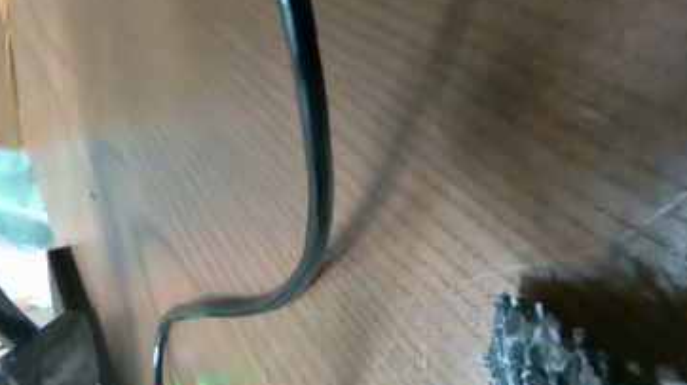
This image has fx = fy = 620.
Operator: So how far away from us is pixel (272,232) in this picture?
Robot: 16.6 centimetres.
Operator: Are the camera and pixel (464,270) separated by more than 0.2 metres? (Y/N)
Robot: N.
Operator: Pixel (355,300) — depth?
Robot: 13.6 centimetres.
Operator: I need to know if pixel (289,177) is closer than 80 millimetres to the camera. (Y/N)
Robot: N.
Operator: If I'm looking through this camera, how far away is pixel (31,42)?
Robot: 55.1 centimetres.
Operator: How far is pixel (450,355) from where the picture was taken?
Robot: 11.3 centimetres.
